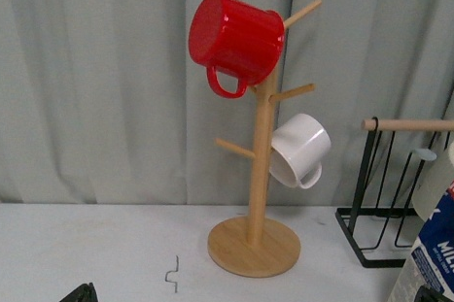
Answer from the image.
Would the tool's pointing direction hit within 5 centimeters of the white mug at (300, 142)? Format: JSON
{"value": false}
Give me the side offset to the wooden mug tree at (255, 246), measured from the fingertips. Use cm. Format: JSON Use signs: + is right.
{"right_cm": 4.7}
Fingertips: closer than 55 centimeters to the cup at (235, 37)? Format: JSON
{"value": true}
remaining end effector advance to the wooden mug tree at (255, 246) (cm)? Format: JSON
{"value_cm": 33.7}
